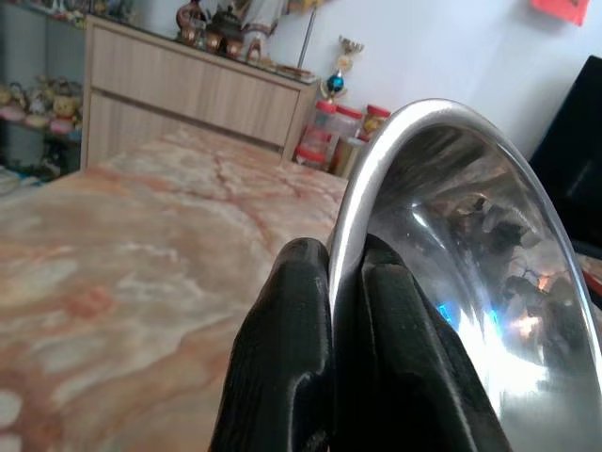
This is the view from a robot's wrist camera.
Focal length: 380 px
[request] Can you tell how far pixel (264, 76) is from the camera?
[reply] Estimated at 936 mm.
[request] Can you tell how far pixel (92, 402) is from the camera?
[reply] Estimated at 240 mm.
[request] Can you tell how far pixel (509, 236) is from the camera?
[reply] Estimated at 180 mm.
